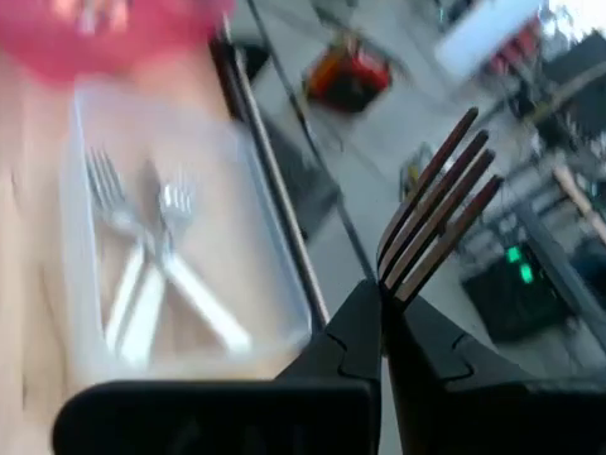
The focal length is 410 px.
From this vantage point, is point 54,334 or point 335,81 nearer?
point 54,334

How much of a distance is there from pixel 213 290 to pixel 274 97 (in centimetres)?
221.0

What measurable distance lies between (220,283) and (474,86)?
5.477 meters

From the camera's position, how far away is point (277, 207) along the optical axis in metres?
0.400

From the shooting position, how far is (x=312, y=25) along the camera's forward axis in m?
3.409

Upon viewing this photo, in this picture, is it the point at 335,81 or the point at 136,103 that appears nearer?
the point at 136,103

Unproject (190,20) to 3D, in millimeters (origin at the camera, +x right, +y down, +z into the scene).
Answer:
(-135, -249, 505)

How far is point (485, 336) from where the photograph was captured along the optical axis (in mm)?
2241

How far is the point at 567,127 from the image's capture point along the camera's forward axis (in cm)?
250.3

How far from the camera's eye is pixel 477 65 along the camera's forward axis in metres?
4.848

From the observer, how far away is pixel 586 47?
244.5 cm

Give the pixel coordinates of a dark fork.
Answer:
(434, 190)

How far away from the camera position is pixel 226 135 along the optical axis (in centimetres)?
33.9

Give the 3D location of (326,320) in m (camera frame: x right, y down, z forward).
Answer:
(0.021, 0.079, 0.347)

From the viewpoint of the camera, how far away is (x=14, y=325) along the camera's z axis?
22.8 centimetres

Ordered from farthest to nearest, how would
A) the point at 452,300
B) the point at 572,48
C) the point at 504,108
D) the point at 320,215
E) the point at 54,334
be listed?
the point at 504,108 → the point at 572,48 → the point at 452,300 → the point at 320,215 → the point at 54,334

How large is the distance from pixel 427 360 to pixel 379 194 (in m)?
2.499

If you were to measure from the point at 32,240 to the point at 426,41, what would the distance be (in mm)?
5817
